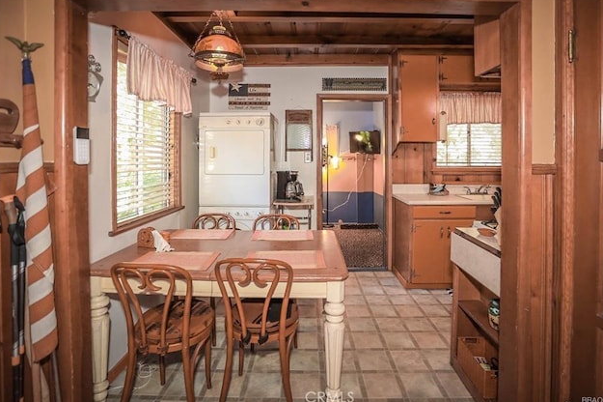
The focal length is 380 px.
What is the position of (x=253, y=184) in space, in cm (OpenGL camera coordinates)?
(-48, 17, -377)

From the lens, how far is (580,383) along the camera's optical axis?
4.47ft

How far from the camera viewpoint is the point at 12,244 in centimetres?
133

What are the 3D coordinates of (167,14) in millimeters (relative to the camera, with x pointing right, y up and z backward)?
(-1125, 1567, -3154)

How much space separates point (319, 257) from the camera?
2.09 meters

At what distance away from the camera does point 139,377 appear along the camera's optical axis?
229 centimetres

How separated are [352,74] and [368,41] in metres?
0.58

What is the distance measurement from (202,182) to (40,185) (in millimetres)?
2416

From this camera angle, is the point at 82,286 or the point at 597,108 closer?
the point at 597,108

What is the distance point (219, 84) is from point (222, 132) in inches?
41.6

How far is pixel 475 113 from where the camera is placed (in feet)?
14.1

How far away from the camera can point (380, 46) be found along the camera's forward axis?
13.2 feet

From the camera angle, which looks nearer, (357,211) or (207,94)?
(207,94)

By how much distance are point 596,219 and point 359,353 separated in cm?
173

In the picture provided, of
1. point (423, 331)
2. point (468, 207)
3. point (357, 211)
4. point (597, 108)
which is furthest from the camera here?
point (357, 211)

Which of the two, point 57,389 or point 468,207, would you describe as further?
point 468,207

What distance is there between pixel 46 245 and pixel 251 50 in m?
3.51

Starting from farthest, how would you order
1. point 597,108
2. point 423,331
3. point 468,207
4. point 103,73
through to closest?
point 468,207, point 423,331, point 103,73, point 597,108

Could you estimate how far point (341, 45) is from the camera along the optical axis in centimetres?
394

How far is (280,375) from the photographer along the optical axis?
7.59ft

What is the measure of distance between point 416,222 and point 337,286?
2225 millimetres

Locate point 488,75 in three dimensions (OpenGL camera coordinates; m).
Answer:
(0.95, 0.63, -1.90)

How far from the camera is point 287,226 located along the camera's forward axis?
3.67 metres
